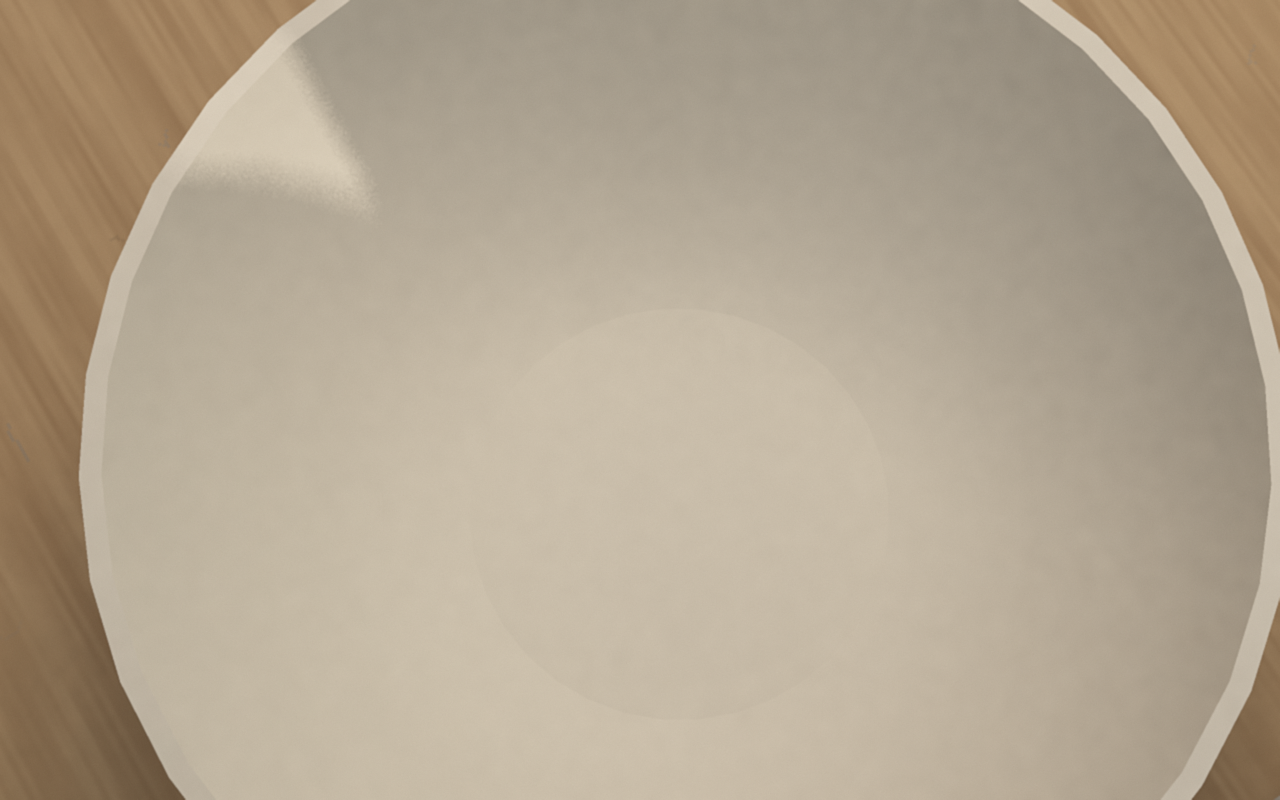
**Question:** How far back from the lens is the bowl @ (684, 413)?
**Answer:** 14.1 inches

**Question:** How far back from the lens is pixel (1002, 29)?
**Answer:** 12.8 inches

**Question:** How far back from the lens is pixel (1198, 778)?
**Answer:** 11.5 inches

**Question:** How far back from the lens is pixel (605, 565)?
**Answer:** 13.9 inches

